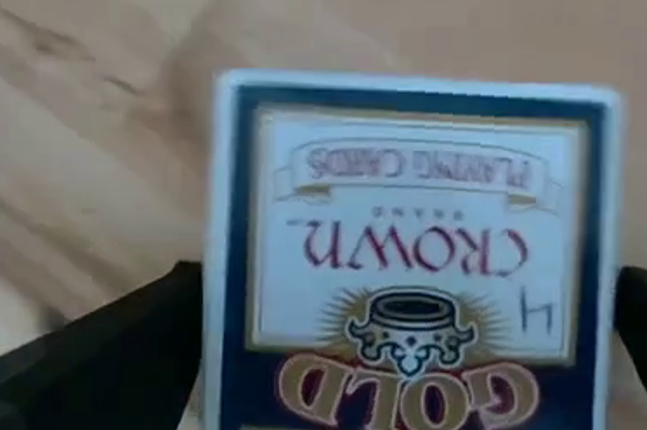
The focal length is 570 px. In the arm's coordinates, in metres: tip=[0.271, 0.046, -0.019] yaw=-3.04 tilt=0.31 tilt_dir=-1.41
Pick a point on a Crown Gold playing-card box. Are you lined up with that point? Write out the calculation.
Crown Gold playing-card box: pixel (411, 184)
Where the gripper would land: (420, 294)
Gap right in the image ≈ -0.003 m
Gap up in the image ≈ 0.022 m
Image right, in the arm's axes = (cos(yaw), sin(yaw)) = (cos(-3.04), sin(-3.04)) = (-0.995, -0.101)
Image up, in the arm's axes = (-sin(yaw), cos(yaw)) = (0.101, -0.995)
Move = gap right × image right + gap up × image up = -0.003 × (-0.995, -0.101) + 0.022 × (0.101, -0.995) = (0.005, -0.022) m
Target = tip + move = (0.271, 0.046) + (0.005, -0.022) = (0.276, 0.024) m
Distance to move = √(0.005² + (-0.022)²) = 0.023 m
Lined up (within 0.02 m)? 0.023 ≥ 0.02, so no
